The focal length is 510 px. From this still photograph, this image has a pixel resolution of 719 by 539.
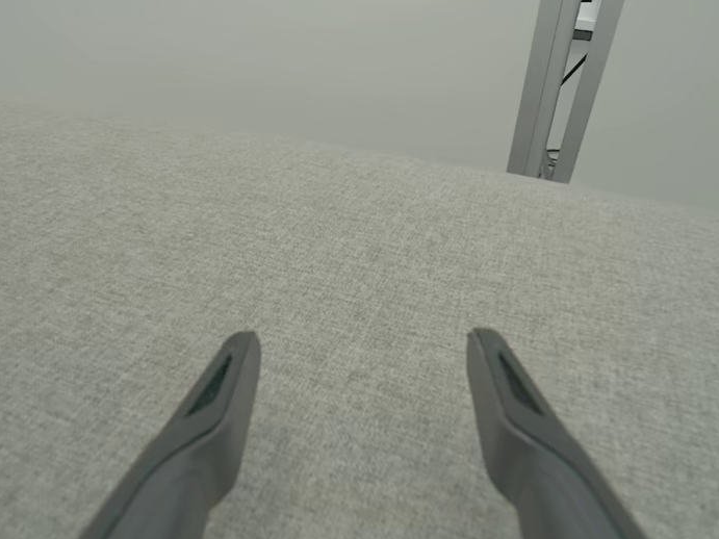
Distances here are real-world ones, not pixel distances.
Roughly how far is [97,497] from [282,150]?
7.86 inches

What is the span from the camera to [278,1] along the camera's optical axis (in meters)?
0.539

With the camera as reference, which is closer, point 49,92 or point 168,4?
point 168,4

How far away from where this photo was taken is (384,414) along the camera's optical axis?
118 millimetres

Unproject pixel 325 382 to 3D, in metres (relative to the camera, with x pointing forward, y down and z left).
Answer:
(0.126, 0.028, 0.009)

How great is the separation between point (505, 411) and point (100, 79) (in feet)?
2.398

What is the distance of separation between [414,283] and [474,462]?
6.6cm

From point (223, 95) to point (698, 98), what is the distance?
490mm

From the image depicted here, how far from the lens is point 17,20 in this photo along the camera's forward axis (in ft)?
2.174

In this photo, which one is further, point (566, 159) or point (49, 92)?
point (49, 92)

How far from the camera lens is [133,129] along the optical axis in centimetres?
30.2

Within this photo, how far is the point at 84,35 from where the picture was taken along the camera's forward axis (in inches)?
25.19

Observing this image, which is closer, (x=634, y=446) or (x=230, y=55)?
(x=634, y=446)

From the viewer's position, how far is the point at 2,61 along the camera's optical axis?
2.319 feet

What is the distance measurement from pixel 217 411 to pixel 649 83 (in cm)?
52.5

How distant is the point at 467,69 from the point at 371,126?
0.116m

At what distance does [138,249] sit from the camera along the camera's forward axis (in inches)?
6.83

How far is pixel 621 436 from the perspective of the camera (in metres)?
0.116

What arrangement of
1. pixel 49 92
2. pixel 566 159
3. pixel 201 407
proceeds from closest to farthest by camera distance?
pixel 201 407, pixel 566 159, pixel 49 92

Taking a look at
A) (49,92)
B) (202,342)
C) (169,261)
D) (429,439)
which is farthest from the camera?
(49,92)

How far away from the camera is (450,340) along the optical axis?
0.460 ft

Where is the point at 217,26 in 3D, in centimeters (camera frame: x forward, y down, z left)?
(57.4, -26.4, 15.5)

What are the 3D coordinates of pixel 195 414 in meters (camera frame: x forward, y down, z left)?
(0.082, 0.023, 0.027)
